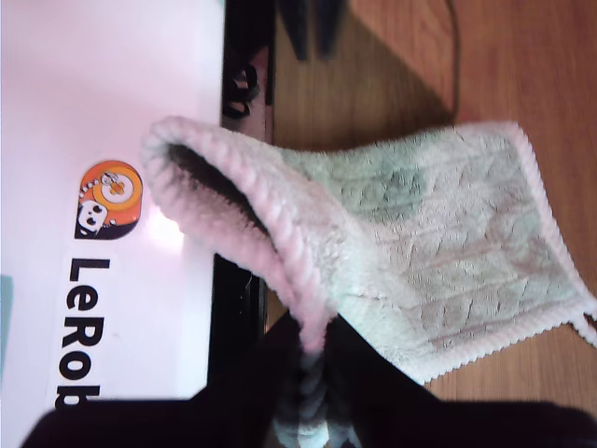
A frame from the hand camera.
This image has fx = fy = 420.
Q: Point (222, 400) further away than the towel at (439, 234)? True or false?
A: false
